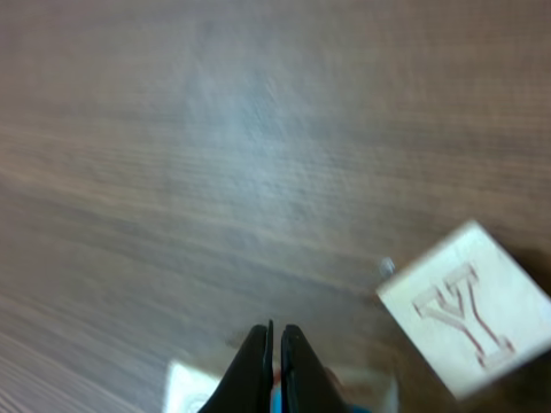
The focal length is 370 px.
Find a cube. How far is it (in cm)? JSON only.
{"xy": [480, 320], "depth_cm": 8.6}
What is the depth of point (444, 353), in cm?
8.9
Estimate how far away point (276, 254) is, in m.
0.147
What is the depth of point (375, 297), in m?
0.128
